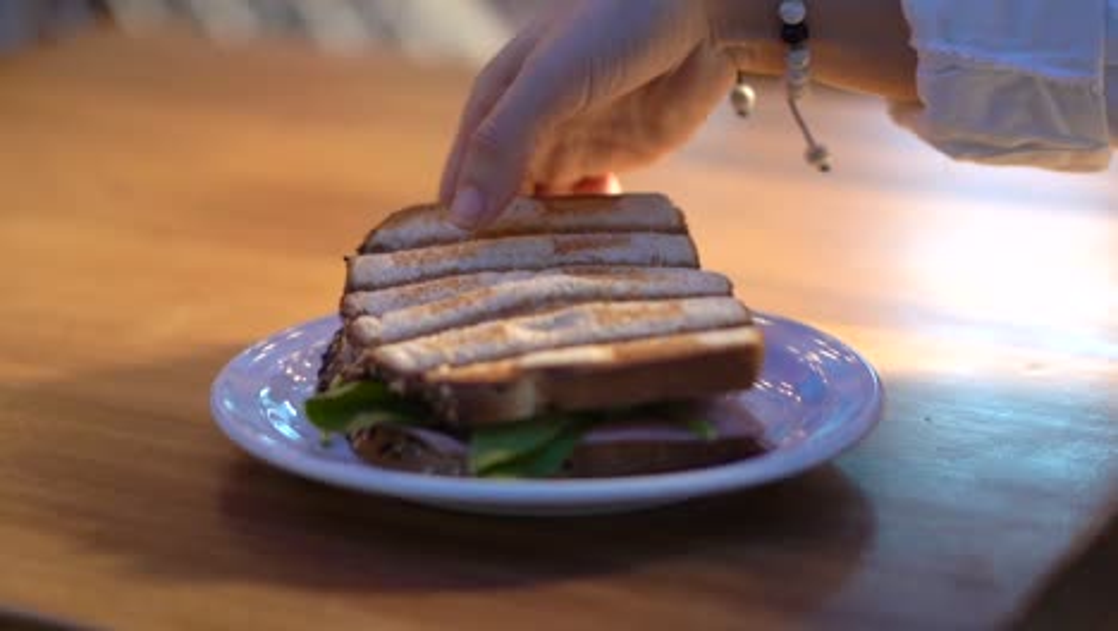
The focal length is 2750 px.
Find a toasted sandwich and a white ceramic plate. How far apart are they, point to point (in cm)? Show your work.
Toasted sandwich: at (541, 342), depth ≈ 81.4 cm
White ceramic plate: at (784, 407), depth ≈ 87.6 cm
Offset in the image plane ≈ 8.0 cm
Depth offset = 87.6 − 81.4 = 6.2 cm
Total distance = √(offset in the image plane² + depth offset²) = √(8.0² + 6.2²) = 10.1 cm
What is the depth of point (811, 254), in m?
1.092
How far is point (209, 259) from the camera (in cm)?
107.9
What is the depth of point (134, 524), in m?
0.815
